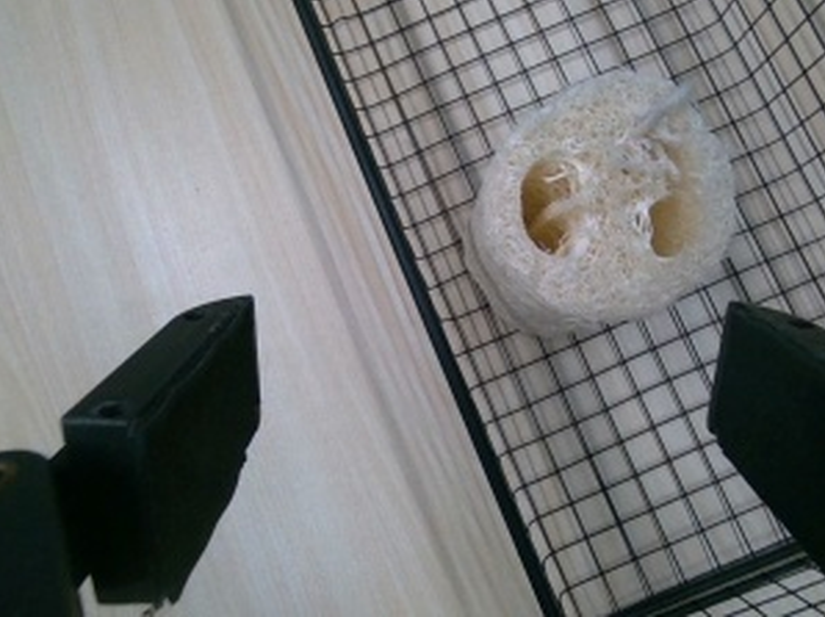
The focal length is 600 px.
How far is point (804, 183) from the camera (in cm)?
22.7
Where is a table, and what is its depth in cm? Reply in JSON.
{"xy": [45, 159], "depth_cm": 25.0}
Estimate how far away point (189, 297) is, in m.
0.24
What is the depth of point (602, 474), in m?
0.22
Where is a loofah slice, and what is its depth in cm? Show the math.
Position in the image: (602, 225)
Edges: (568, 89), (631, 315)
Apparent span = sqrt((631 - 568)**2 + (315 - 89)**2) = 235 px
True span ~ 5.9 cm
Distance from the camera = focal length * true span / apparent span = 600 * 5.9 / 235 = 15.1 cm
